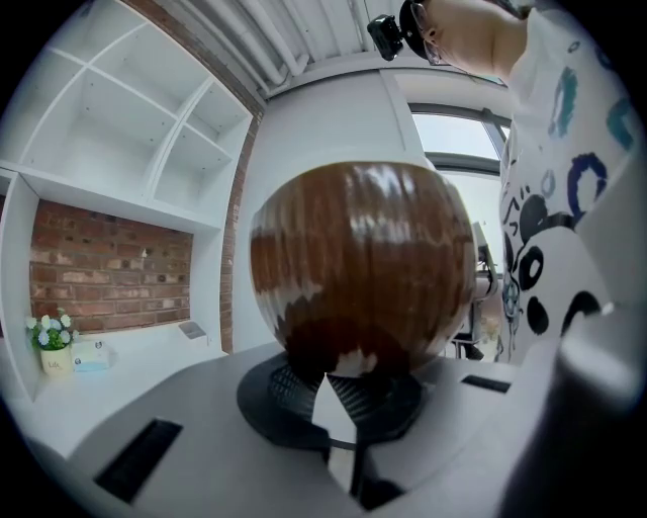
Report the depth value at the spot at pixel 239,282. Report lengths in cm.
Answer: 92.1 cm.
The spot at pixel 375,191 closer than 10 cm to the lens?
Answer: Yes
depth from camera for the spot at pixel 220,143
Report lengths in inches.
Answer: 24.7 in.
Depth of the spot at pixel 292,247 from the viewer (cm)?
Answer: About 6.0 cm from the camera.
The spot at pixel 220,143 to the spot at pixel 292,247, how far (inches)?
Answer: Just about 39.6 in.
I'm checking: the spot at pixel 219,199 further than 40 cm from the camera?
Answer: Yes
